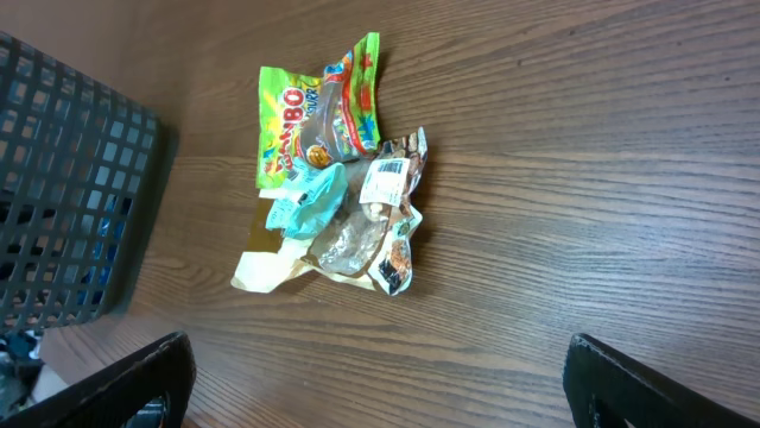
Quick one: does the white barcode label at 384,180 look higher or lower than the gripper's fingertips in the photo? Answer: Higher
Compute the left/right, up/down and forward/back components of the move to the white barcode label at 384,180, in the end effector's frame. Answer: Right: 0.2 inches, down: 1.9 inches and forward: 10.2 inches
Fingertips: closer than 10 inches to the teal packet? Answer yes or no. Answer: Yes
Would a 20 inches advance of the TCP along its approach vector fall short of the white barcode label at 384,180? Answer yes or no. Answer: No
